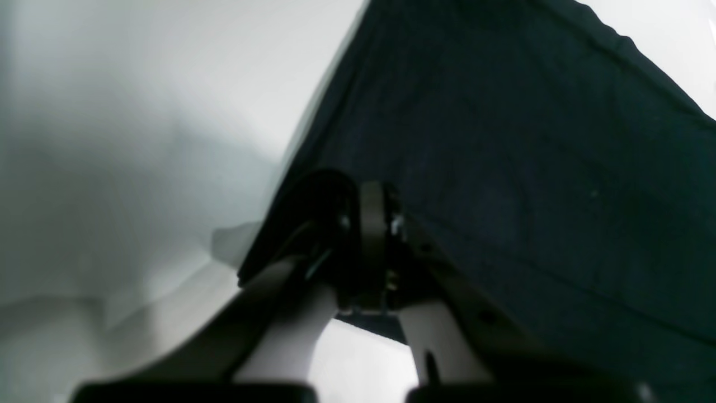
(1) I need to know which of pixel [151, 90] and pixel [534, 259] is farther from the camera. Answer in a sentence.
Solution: Seen from the camera, of pixel [151, 90] and pixel [534, 259] the further one is pixel [534, 259].
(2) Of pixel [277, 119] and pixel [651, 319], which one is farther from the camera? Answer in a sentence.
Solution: Of the pair pixel [651, 319] and pixel [277, 119], the one farther out is pixel [651, 319].
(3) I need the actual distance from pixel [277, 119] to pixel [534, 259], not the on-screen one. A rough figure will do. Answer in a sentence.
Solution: Pixel [277, 119] and pixel [534, 259] are 20 cm apart.
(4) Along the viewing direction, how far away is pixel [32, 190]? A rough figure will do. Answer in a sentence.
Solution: Pixel [32, 190] is at a depth of 14 cm.
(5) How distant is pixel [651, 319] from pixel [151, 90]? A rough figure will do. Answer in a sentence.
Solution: The straight-line distance between pixel [151, 90] and pixel [651, 319] is 39 cm.
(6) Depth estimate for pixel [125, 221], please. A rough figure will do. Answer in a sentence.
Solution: From where the picture was taken, pixel [125, 221] is about 15 cm away.
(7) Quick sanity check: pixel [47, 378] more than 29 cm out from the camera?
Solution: no
